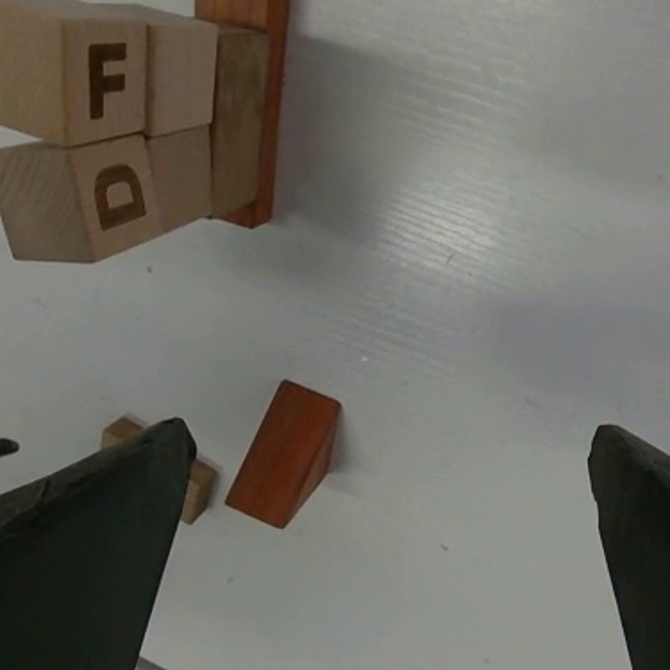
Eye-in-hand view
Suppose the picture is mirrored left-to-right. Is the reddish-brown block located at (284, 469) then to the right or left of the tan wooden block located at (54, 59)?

Left.

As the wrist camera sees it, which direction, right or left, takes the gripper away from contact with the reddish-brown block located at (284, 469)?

Right.

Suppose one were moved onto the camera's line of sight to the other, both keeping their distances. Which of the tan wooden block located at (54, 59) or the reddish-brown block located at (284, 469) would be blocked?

The reddish-brown block.

